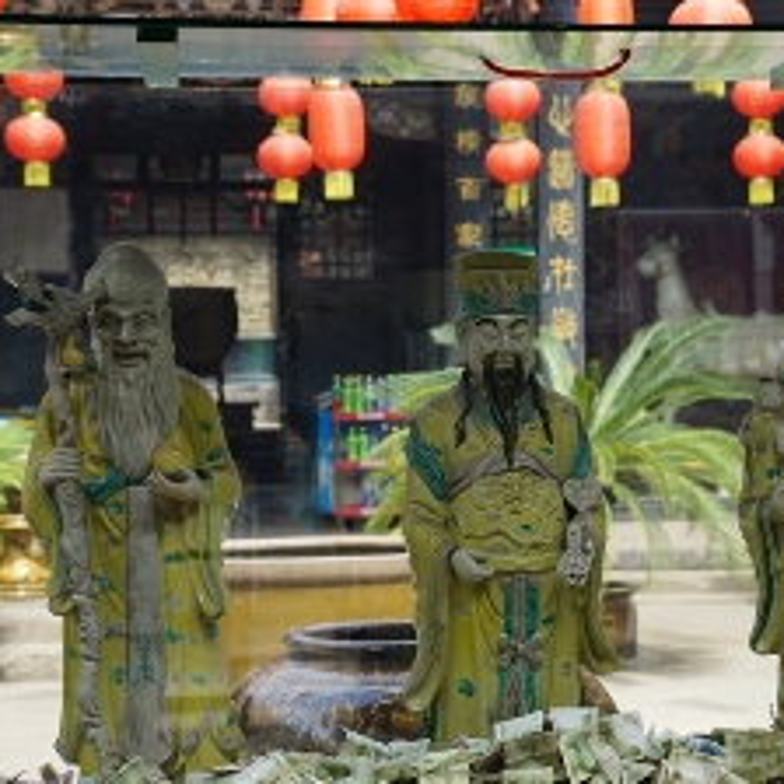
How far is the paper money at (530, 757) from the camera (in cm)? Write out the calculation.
Endpoints: (503, 755), (561, 755)
True span ≈ 7.9 cm
Span in pixels = 561 − 503 = 58 px
Focal length ≈ 2910 px
Distance from the camera = focal length × true span ÷ span in pixels = 2910 × 7.9 ÷ 58 = 396.4 cm
